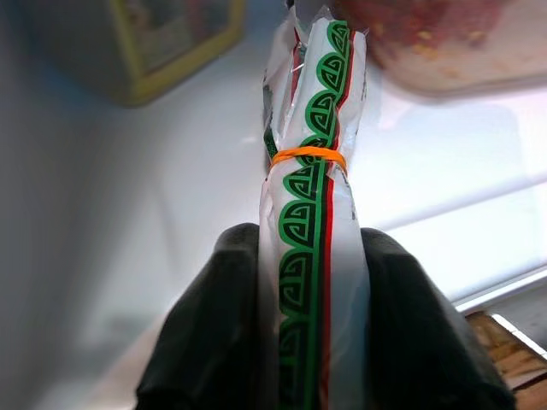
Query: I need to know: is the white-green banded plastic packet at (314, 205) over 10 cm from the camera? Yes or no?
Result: no
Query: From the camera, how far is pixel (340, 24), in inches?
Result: 4.3
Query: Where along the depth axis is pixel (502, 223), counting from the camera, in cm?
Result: 12.8
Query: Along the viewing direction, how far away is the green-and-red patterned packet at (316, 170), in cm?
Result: 8.5
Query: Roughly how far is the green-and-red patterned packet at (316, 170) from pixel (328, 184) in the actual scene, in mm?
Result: 6
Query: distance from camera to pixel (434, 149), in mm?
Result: 146
